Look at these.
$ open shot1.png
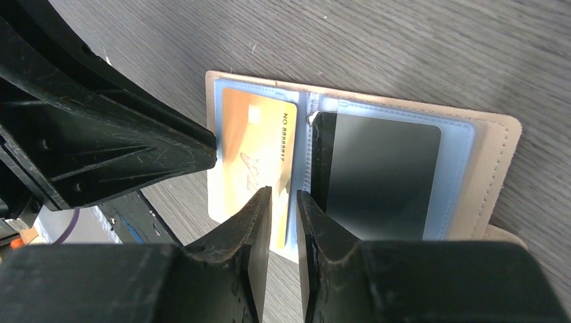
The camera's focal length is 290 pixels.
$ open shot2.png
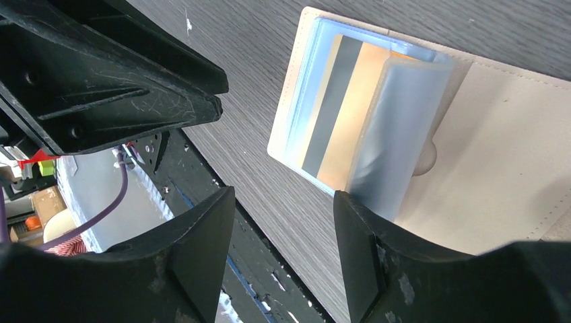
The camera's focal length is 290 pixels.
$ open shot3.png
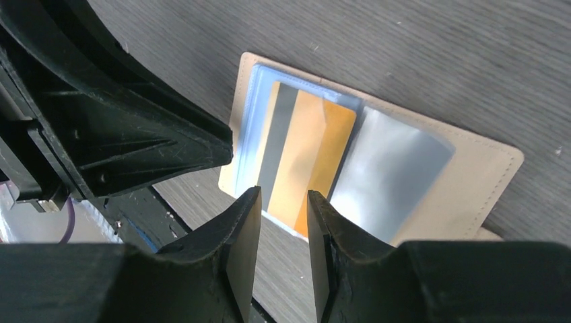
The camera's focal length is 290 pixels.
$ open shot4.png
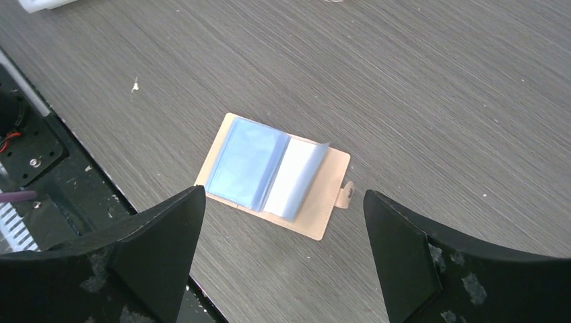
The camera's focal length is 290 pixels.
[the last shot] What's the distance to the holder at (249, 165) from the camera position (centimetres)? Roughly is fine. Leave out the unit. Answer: 34
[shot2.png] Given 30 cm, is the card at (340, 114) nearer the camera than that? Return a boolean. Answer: true
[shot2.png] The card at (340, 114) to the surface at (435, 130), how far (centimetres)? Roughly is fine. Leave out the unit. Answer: 5
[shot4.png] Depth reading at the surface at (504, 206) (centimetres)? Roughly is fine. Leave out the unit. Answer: 31
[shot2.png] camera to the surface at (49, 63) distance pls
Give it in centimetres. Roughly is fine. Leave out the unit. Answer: 13
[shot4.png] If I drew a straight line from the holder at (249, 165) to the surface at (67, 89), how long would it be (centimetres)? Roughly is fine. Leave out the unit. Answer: 28
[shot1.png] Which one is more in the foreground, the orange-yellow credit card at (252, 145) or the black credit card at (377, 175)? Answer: black credit card
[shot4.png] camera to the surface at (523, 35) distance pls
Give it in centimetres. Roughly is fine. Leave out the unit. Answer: 36
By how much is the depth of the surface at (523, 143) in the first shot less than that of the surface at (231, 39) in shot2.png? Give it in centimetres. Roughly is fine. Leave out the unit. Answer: 14
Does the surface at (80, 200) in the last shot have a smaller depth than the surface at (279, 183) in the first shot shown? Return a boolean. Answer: false
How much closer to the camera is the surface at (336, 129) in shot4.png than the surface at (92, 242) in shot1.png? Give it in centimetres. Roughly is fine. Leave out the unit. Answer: 10
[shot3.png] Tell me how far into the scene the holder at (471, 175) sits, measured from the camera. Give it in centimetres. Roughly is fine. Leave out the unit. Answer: 13
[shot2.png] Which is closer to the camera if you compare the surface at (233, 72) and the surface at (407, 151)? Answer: surface at (407, 151)
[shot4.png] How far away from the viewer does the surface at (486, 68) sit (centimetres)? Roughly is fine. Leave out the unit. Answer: 35
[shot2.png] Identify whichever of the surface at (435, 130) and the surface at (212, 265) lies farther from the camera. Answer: surface at (435, 130)
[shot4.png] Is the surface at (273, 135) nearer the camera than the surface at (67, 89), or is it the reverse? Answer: surface at (273, 135)
